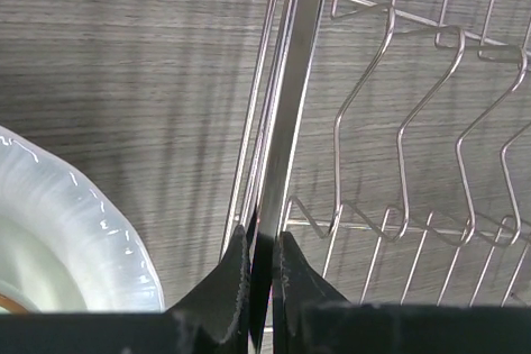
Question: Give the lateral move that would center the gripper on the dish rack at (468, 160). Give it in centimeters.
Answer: right by 13.0 centimeters

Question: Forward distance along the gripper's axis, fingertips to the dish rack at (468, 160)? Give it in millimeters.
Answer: 113 millimeters

